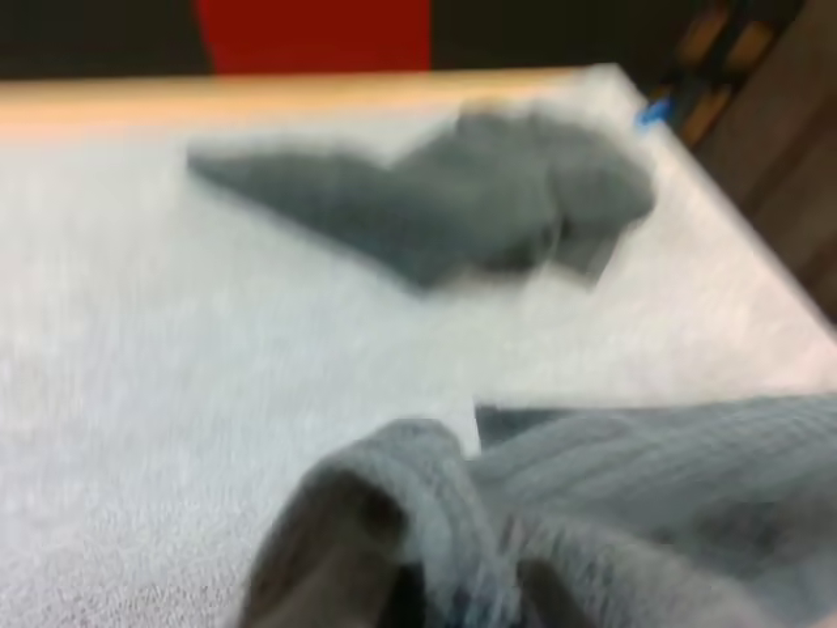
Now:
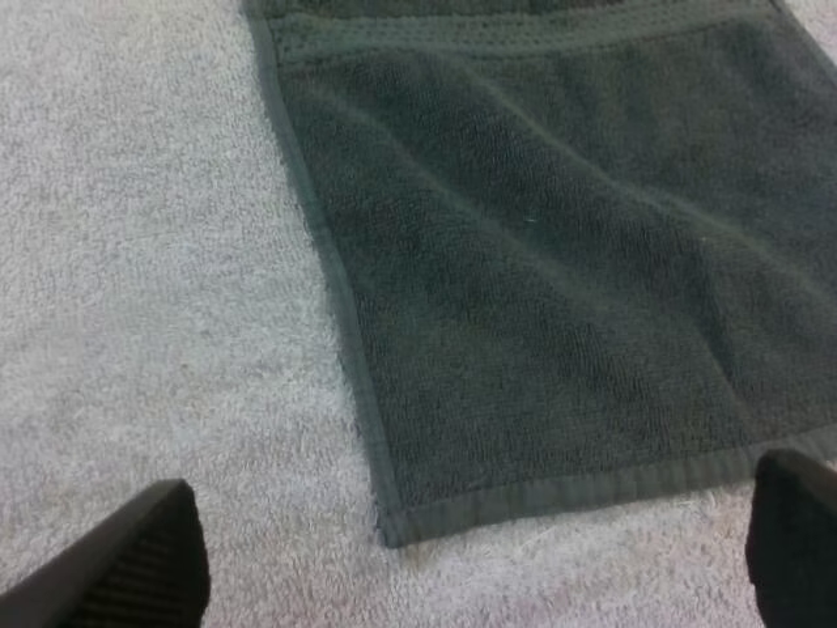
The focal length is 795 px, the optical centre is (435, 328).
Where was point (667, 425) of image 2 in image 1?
out of view
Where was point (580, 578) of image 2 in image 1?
out of view
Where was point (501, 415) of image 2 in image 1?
out of view
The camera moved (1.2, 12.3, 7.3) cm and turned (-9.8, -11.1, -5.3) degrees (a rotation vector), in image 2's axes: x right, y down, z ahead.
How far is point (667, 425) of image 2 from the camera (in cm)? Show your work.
Match in image 1: out of view, so can't triangulate
Depth by eye: about 29.9 cm
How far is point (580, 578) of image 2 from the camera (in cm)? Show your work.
Match in image 1: out of view, so can't triangulate
Depth by eye: about 27.1 cm
